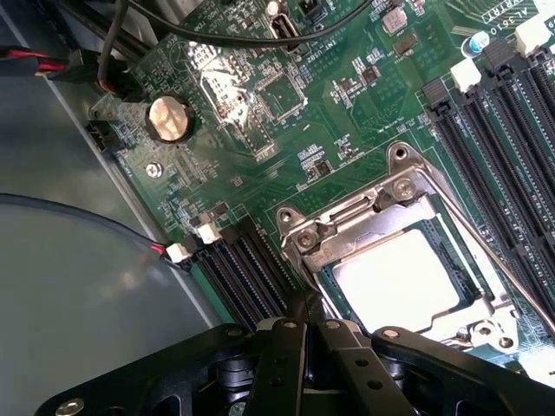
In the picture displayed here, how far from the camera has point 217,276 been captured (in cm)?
17.3

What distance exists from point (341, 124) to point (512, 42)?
0.203 feet

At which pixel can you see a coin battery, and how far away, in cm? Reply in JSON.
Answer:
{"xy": [168, 118], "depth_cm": 15.6}

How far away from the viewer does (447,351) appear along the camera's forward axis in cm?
9.5

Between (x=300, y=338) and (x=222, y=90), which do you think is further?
(x=222, y=90)

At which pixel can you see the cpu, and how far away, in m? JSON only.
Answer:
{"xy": [395, 281], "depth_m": 0.146}

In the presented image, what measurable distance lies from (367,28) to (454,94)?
42 mm

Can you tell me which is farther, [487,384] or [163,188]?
[163,188]

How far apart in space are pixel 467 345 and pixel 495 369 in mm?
73

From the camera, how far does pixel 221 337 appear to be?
10.4cm

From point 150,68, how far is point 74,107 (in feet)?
0.15

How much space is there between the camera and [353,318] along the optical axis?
160 mm

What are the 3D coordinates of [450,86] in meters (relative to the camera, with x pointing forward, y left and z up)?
(0.115, -0.059, 0.043)

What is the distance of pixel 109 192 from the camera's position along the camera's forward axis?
0.543ft

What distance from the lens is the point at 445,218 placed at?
137 millimetres

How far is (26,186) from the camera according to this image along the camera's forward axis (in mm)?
130

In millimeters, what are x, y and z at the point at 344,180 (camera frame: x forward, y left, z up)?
(148, -29, 14)

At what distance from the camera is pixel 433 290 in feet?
0.47

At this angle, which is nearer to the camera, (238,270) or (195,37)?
(195,37)
